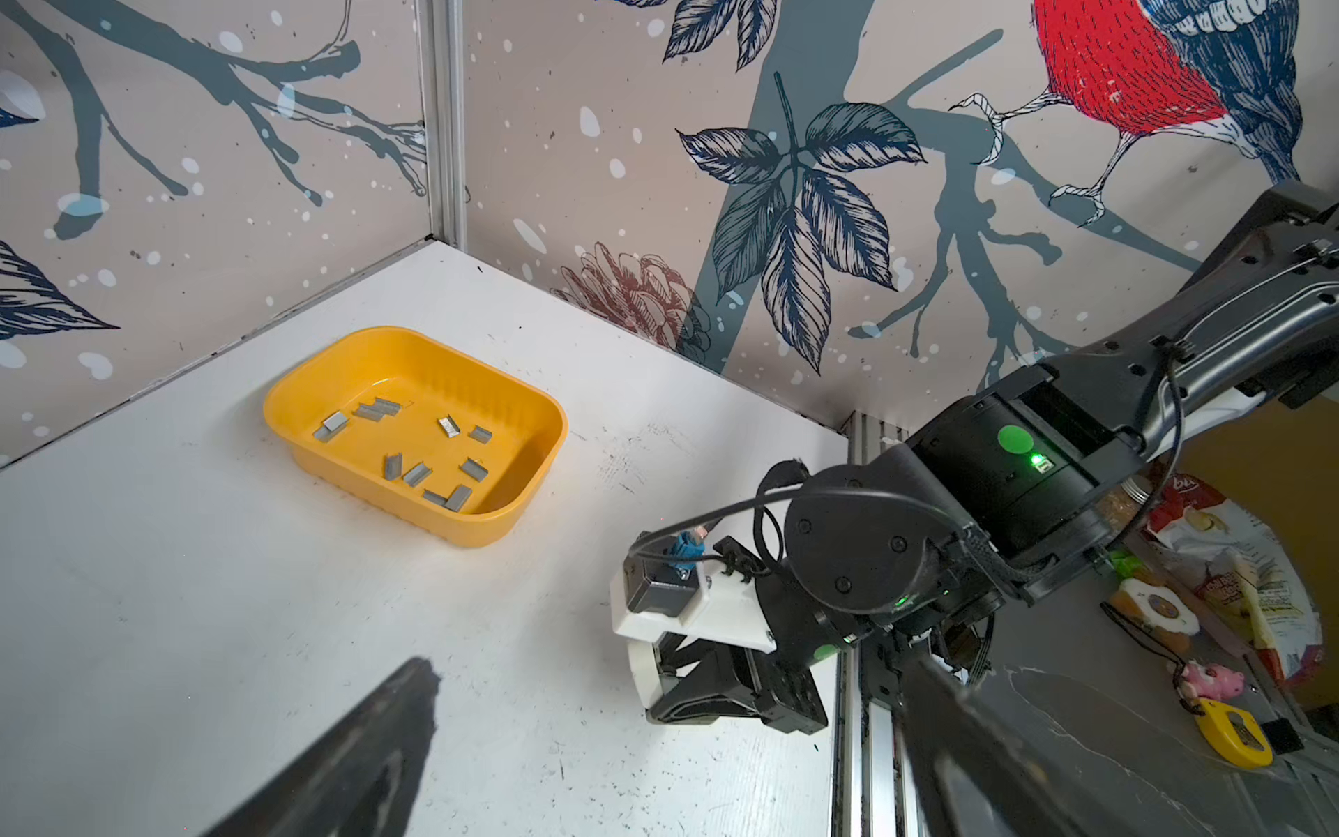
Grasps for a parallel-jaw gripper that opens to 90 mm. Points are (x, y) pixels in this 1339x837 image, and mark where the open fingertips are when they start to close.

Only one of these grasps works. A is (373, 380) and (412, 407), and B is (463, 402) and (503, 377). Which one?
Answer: B

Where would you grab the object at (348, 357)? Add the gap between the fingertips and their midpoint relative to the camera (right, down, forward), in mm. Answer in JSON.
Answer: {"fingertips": [[341, 514], [378, 470]], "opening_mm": 46, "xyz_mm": [-264, 67, 406]}

